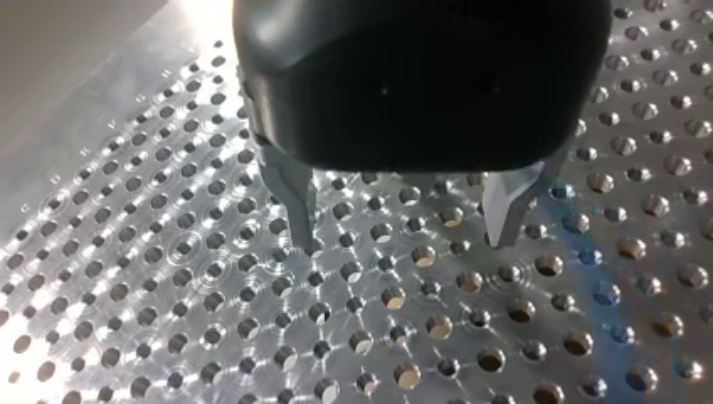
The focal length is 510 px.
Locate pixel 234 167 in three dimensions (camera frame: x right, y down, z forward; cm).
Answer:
(-5.9, -2.3, 23.6)

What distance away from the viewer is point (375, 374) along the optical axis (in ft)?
0.57

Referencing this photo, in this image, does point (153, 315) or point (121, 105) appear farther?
point (121, 105)

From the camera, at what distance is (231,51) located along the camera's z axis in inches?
10.94

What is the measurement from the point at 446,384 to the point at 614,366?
52mm

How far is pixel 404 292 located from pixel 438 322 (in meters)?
0.02

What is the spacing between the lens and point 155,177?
24.3 centimetres

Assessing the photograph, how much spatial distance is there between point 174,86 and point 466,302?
0.19 meters

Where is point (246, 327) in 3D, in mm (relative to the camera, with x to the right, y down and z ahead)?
(-44, 42, 194)

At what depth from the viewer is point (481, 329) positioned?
174mm

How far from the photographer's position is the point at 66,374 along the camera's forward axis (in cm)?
19.9

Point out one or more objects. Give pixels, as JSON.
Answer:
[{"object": "cable", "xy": [582, 244]}]

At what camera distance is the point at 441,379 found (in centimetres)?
16.8

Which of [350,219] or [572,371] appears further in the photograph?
[350,219]

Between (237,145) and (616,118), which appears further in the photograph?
(237,145)

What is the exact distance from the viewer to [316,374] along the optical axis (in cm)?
17.9

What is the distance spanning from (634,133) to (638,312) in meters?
0.07

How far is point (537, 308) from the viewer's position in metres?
0.17
